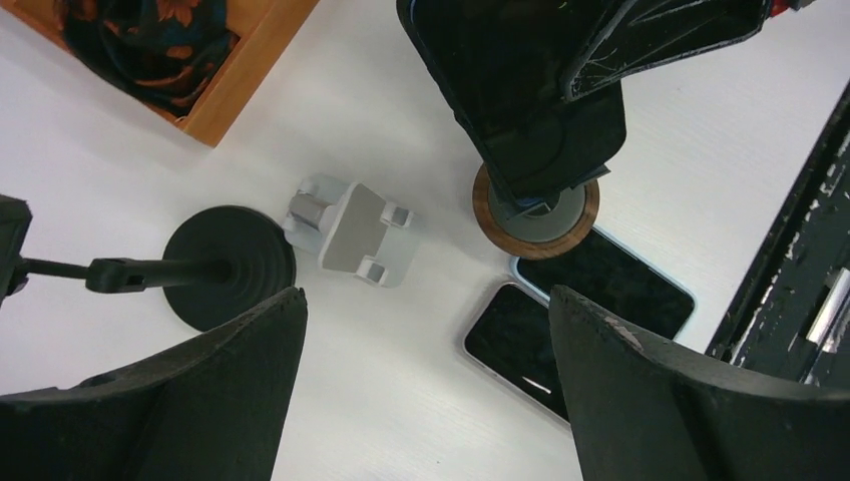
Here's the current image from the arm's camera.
- Does the white stand at pixel (346, 225) come in narrower than 10 cm?
A: Yes
B: No
- A
- Which way must the wood-based round stand at pixel (514, 246) move to reach the white stand at pixel (346, 225), left or right?
A: left
B: right
- A
- Moving the white stand at pixel (346, 225) toward the phone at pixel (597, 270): is that a move to the left or to the right in this view?
A: left
B: right
- B
